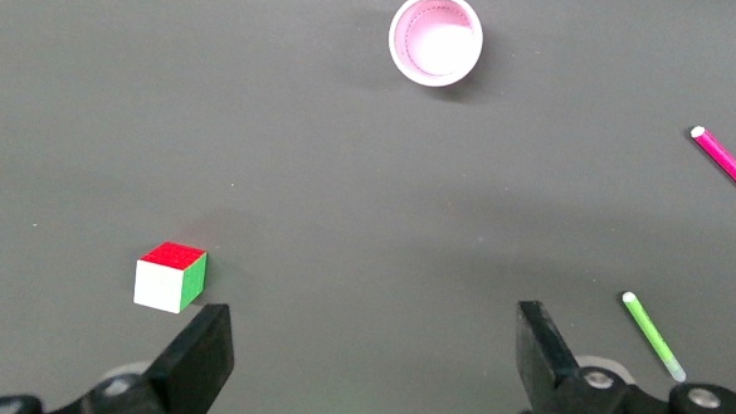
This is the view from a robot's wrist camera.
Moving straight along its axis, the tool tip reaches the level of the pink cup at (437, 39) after 39.8 cm.
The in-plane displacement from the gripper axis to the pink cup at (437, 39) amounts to 4.4 cm to the right and 15.2 cm up.
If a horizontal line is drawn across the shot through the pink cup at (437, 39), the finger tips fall below it.
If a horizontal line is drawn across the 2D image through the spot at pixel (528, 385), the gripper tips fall above it.
